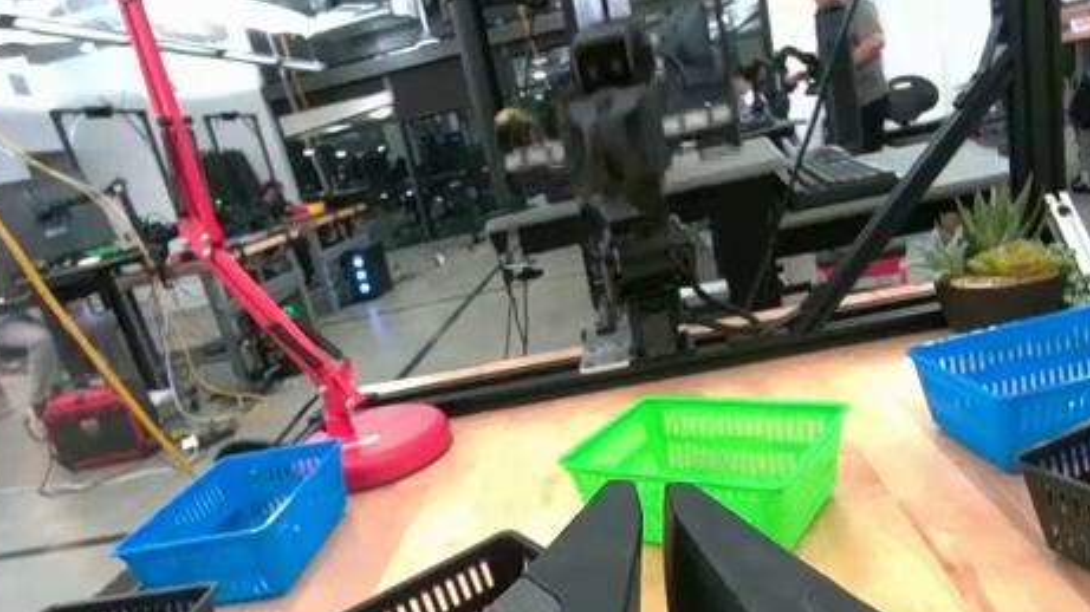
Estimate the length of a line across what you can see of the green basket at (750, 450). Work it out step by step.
Real size ≈ 16.4 cm
Edge pixels: (563, 466), (835, 475)
Apparent size = sqrt((835 - 563)^2 + (475 - 466)^2) = 272 px
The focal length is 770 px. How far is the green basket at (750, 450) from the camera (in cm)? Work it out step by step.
Depth = focal length * real size / apparent size = 770 * 16.4 / 272 = 46.4 cm
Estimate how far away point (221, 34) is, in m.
4.314
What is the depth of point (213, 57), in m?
4.285
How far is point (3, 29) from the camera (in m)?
4.012
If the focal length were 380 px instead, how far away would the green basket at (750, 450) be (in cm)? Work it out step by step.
Depth = focal length * real size / apparent size = 380 * 16.4 / 272 = 22.9 cm
